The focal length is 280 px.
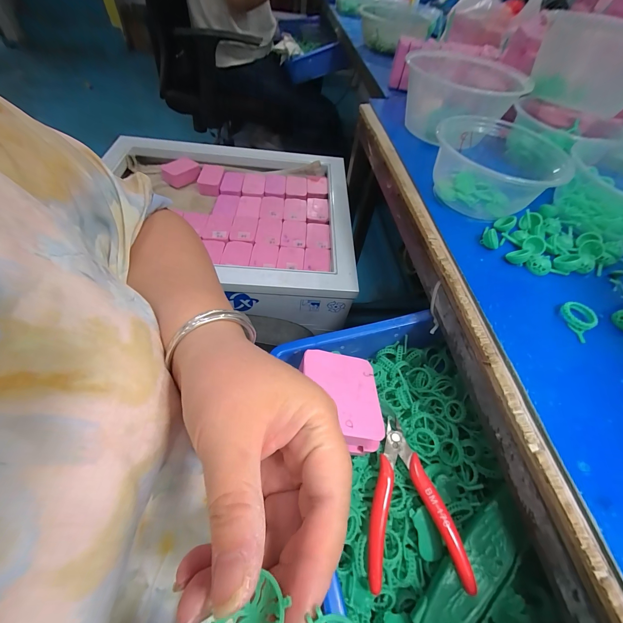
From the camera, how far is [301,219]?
552 mm

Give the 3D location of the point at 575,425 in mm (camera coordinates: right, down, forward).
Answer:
(175, 76, 187)

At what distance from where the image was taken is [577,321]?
0.755 feet

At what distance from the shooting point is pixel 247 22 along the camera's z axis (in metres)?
0.842

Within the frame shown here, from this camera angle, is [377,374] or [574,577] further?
[377,374]

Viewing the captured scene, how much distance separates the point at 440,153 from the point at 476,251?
12.6cm

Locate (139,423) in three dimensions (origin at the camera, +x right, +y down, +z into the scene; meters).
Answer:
(-0.082, 0.053, 0.133)

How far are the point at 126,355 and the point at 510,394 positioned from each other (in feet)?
0.795

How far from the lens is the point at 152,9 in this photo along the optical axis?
0.764 metres

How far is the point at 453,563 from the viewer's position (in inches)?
8.48

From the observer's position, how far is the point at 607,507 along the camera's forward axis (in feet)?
0.525

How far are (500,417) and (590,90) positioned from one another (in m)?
0.530

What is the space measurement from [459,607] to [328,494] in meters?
0.204

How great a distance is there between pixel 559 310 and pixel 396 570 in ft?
0.848

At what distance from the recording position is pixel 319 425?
120mm

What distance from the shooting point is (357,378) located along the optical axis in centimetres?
27.3

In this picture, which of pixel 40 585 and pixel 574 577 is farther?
pixel 574 577

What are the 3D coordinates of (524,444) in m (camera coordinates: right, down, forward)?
(0.141, 0.088, 0.186)

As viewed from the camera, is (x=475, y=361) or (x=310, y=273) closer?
(x=475, y=361)

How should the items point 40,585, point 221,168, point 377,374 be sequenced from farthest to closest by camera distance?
point 221,168
point 377,374
point 40,585

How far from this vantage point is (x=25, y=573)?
3.72 inches

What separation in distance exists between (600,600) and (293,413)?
190mm

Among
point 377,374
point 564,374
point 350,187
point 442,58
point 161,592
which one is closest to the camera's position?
point 161,592
